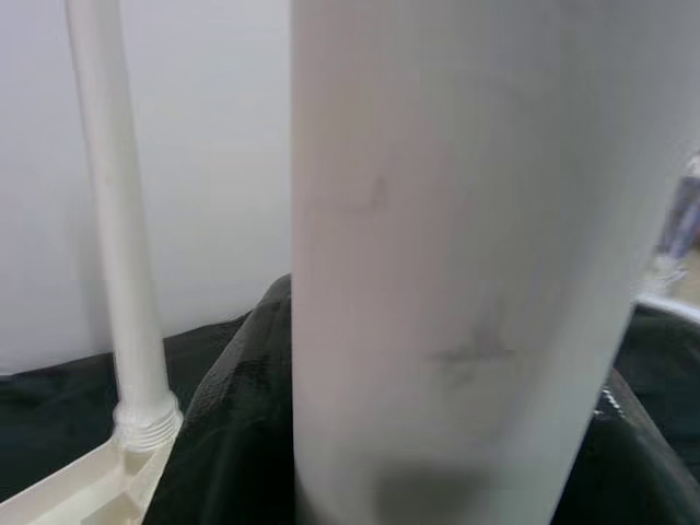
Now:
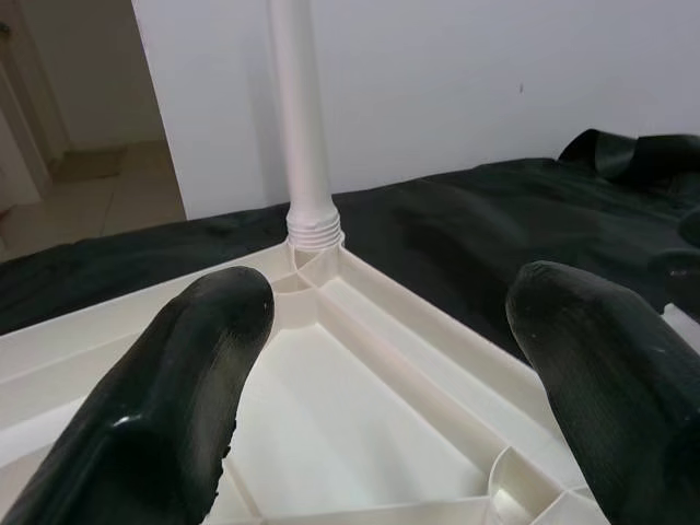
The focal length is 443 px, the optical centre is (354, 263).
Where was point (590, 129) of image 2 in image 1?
hidden
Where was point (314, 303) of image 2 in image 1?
out of view
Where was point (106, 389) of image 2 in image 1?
on the gripper
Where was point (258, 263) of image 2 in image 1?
[81, 473]
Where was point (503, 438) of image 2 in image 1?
out of view
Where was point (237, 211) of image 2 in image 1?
[52, 361]
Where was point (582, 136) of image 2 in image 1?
hidden
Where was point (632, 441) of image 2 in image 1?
on the gripper
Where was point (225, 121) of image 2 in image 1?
[37, 270]
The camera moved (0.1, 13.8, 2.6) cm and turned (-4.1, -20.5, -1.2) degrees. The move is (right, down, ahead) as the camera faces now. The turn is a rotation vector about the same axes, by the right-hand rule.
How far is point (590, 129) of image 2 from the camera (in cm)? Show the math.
Same point in image 1: hidden, so can't triangulate
Depth by eye: about 67.8 cm
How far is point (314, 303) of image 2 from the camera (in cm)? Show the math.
Same point in image 1: out of view, so can't triangulate
Depth by eye: about 34.9 cm
